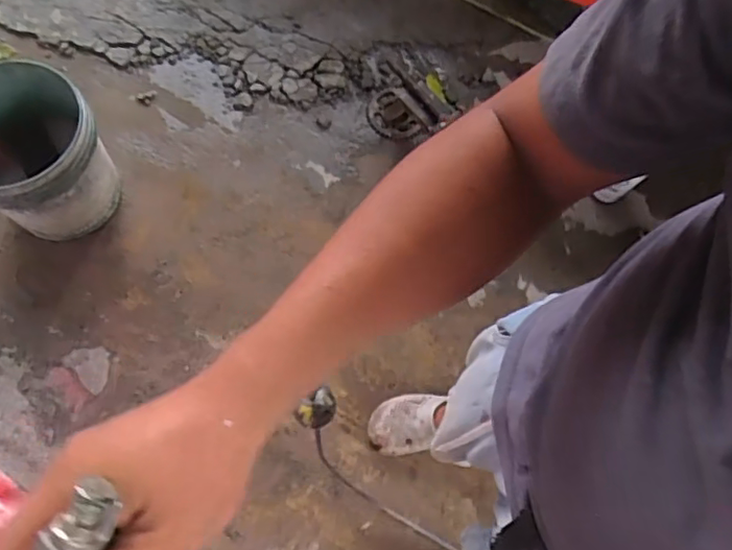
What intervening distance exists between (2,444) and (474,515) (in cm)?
103.3

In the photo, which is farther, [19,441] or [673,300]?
[19,441]

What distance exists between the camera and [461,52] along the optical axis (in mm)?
1756

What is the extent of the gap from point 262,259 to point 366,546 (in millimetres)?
693

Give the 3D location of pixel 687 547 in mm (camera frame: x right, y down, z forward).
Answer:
(144, 122, 288)

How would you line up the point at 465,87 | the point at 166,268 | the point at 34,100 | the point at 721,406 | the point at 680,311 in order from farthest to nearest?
the point at 465,87 > the point at 166,268 > the point at 34,100 > the point at 680,311 > the point at 721,406

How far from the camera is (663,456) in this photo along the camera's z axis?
0.301 meters

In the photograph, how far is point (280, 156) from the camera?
1.569 meters

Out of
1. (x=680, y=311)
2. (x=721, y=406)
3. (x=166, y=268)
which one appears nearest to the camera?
(x=721, y=406)

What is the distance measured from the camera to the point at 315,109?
161.5cm

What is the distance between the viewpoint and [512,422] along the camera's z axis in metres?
0.503

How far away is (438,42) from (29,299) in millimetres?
1311

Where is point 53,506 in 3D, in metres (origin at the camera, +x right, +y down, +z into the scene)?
(-0.126, 0.092, 0.239)

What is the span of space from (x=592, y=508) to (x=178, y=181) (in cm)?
137.0

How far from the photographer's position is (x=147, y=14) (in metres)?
1.676

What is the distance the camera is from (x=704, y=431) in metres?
0.283

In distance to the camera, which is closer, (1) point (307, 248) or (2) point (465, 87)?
(1) point (307, 248)

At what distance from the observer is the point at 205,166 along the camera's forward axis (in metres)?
1.538

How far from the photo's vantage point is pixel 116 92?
1579 millimetres

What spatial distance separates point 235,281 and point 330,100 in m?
0.575

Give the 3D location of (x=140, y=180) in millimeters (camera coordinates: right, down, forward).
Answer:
(-593, -252, 1514)

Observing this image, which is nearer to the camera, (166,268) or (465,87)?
(166,268)

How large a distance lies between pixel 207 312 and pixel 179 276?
0.407 ft
